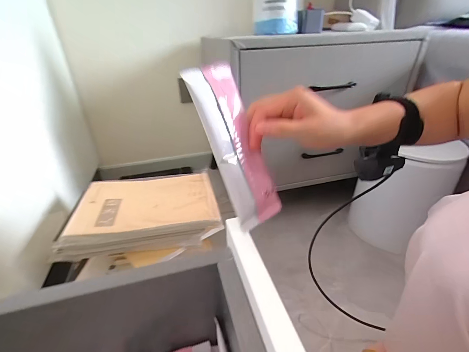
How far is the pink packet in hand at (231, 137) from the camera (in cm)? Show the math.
Edges: (203, 67), (264, 221)
Real size ≈ 16.8 cm
Size in pixels = √((264 − 203)² + (221 − 67)²) = 166 px
Focal length ≈ 250 px
Depth = focal length × real size / size in pixels = 250 × 16.8 / 166 = 25.3 cm
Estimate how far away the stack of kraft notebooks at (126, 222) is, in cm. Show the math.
Edges: (51, 248), (222, 224)
Real size ≈ 35.2 cm
Size in pixels = √((222 − 51)² + (248 − 224)²) = 173 px
Depth = focal length × real size / size in pixels = 250 × 35.2 / 173 = 50.9 cm
